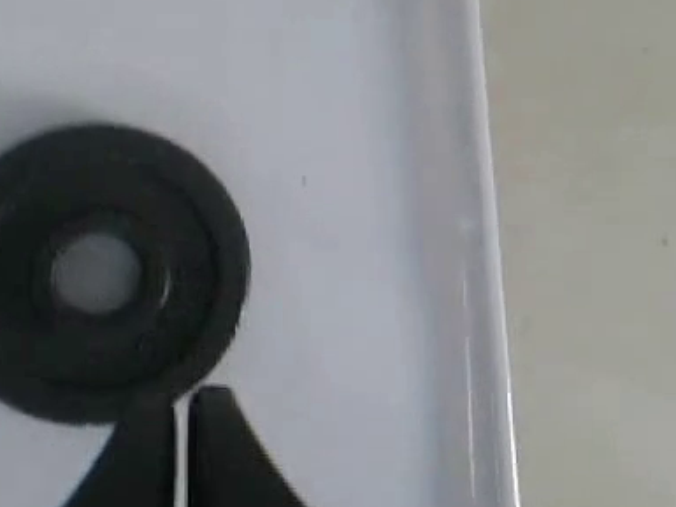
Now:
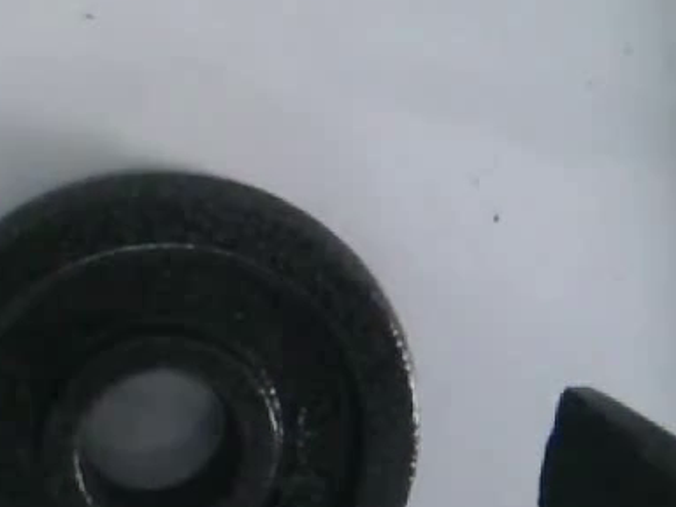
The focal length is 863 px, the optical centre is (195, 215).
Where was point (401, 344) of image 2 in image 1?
[240, 234]
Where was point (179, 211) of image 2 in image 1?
[125, 143]
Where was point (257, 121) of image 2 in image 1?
[172, 108]
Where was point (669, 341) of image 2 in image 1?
[400, 267]
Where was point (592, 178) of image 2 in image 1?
[358, 165]
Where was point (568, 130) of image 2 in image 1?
[344, 136]
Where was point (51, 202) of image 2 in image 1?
[56, 130]
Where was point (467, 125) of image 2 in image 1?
[289, 126]
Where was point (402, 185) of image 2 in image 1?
[251, 155]
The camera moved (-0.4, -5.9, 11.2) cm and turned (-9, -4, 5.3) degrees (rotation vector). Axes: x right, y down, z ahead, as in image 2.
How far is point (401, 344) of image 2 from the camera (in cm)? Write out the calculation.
In image 1: (240, 234)
Lens distortion: small
Corrected for the turn = (240, 234) rotated by (9, 4, -5.3) degrees = (297, 90)
Parallax in y = 90 - 344 = -254 px
Pixels from centre = 90 - 215 = -125 px
Depth = (focal length × move down - pixels from centre × move ahead) / parallax = (863 × (-5.9) - (-125) × 11.2) / (-254) = (-5091.7 - (-1400)) / (-254) = -3691.7 / (-254) = 14.5 cm
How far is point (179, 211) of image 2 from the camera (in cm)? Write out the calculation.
In image 1: (125, 143)
Lens distortion: small
Corrected for the turn = (125, 143) rotated by (9, 4, -5.3) degrees = (172, 8)
Parallax in y = 8 - 211 = -203 px
Pixels from centre = 8 - 215 = -207 px
Depth = (focal length × move down - pixels from centre × move ahead) / parallax = (863 × (-5.9) - (-207) × 11.2) / (-203) = (-5091.7 - (-2318.4)) / (-203) = -2773.3 / (-203) = 13.7 cm
